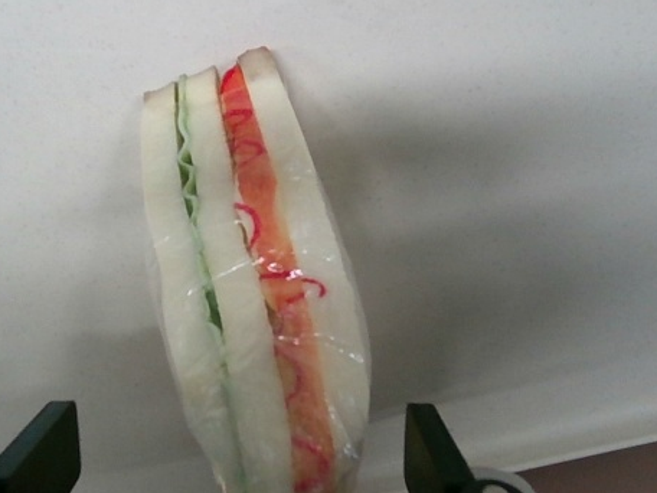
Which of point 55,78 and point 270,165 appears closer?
point 270,165

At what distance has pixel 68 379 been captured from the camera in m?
0.221

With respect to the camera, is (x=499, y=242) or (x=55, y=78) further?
(x=499, y=242)

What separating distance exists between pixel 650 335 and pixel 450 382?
84 millimetres

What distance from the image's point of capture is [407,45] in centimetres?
19.1

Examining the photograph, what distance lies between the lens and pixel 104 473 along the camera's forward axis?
0.237 m

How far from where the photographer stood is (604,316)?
0.235 m

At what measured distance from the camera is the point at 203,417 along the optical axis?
0.138 metres

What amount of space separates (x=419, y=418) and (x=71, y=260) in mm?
141

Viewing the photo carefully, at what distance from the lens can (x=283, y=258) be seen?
146mm

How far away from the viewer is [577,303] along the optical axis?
232 mm

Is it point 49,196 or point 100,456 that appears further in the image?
point 100,456

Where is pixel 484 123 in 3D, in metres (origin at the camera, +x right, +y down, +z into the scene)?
(0.055, -0.044, 0.203)

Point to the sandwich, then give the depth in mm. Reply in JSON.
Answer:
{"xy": [257, 313], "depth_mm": 142}

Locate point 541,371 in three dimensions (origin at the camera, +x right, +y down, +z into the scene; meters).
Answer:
(0.088, 0.052, 0.241)

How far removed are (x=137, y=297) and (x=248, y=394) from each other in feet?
0.309

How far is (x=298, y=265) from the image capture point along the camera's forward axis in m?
0.145

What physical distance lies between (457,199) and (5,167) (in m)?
0.165
